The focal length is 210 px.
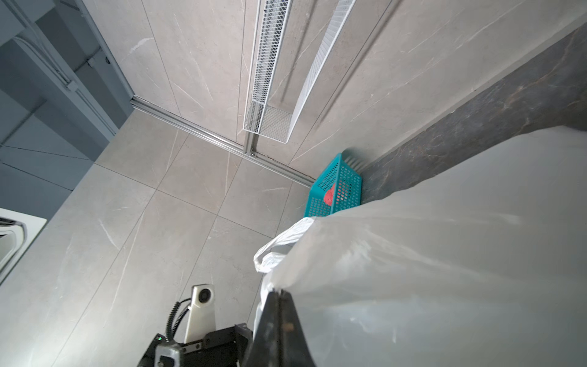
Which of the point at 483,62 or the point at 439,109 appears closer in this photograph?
the point at 483,62

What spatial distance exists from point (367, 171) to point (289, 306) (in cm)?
64.8

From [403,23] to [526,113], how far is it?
22.6 cm

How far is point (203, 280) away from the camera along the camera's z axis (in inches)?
29.42

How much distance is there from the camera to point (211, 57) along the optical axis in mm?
552

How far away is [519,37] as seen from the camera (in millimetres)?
319

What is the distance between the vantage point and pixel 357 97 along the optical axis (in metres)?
0.513

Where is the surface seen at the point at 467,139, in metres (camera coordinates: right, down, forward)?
(0.332, -0.074, 0.367)

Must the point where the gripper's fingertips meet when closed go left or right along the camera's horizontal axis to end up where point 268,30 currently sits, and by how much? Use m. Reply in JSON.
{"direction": "left", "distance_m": 0.028}

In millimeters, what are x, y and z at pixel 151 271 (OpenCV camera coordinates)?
(-453, 281, 711)

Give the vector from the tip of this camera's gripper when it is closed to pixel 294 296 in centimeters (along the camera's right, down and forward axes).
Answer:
(0.6, 1.4, 3.1)

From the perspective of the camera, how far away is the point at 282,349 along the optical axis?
65 millimetres

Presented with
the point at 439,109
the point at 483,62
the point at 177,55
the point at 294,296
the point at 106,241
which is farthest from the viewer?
the point at 106,241

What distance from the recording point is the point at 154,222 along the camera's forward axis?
757mm

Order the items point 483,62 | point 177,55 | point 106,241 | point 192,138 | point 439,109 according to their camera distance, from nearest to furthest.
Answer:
point 483,62 < point 439,109 < point 177,55 < point 106,241 < point 192,138

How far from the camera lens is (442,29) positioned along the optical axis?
1.136ft

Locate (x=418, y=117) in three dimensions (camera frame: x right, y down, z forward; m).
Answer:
(0.326, -0.148, 0.494)

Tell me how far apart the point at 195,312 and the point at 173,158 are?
25.86 inches

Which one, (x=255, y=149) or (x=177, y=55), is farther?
(x=255, y=149)

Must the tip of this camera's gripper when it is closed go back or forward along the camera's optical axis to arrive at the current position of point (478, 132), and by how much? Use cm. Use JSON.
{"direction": "forward", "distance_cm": 25.7}

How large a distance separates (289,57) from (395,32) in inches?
8.67

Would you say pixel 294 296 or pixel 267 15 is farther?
pixel 267 15

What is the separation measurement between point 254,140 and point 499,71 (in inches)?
27.08

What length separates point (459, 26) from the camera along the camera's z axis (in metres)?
0.335

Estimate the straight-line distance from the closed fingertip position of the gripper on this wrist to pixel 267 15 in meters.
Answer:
0.427

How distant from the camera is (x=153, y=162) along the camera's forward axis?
32.21 inches

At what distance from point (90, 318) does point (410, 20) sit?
107.7 cm
